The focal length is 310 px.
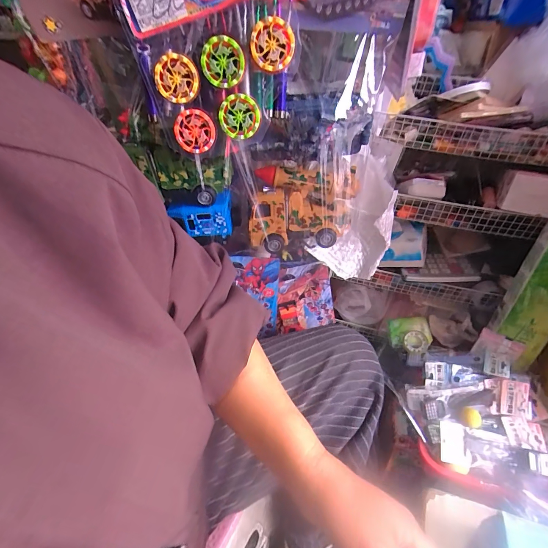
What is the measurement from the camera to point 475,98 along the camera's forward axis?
1.487 feet

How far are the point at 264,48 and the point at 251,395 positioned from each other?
0.32 meters

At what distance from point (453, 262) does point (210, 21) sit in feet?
1.76

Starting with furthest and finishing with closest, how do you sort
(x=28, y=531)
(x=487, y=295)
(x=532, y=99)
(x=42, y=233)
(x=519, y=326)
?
(x=487, y=295)
(x=519, y=326)
(x=532, y=99)
(x=42, y=233)
(x=28, y=531)

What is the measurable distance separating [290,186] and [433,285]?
1.195 ft

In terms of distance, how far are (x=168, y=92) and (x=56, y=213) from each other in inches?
9.18

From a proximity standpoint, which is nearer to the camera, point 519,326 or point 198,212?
point 198,212

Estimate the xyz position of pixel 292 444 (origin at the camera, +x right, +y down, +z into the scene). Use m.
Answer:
(0.015, 0.137, 0.250)

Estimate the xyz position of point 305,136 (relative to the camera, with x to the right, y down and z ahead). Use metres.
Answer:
(0.038, -0.163, 0.373)

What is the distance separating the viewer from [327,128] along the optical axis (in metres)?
0.36

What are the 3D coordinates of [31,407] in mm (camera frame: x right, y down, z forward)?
(-99, 54, 127)

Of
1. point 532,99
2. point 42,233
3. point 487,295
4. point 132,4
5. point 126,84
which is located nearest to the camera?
point 42,233

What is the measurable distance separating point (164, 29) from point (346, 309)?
1.828ft

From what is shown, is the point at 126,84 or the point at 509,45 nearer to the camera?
the point at 126,84

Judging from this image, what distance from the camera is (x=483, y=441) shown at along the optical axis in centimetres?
46.8

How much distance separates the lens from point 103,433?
0.14 metres

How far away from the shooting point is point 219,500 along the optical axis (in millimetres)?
335

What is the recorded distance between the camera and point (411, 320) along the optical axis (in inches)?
24.78

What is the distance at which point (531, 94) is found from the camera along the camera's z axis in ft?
1.46

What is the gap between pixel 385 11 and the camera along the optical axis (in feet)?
1.04

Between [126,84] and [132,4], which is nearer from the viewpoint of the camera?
[132,4]

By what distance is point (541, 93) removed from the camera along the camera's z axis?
43.4 cm

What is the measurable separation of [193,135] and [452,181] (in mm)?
508
